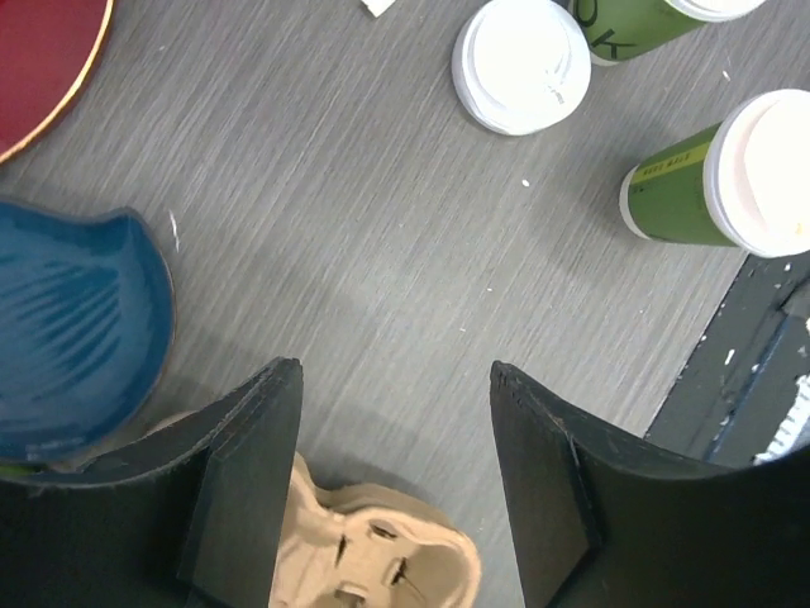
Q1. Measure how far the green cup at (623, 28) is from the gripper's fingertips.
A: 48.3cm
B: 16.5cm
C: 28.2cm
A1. C

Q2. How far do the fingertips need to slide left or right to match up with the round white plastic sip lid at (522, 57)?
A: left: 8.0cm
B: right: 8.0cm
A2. B

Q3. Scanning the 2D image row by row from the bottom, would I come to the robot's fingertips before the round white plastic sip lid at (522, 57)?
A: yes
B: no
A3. A

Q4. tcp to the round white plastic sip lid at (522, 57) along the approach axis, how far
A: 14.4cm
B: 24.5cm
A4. B

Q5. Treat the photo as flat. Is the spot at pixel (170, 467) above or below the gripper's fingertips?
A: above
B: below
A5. B

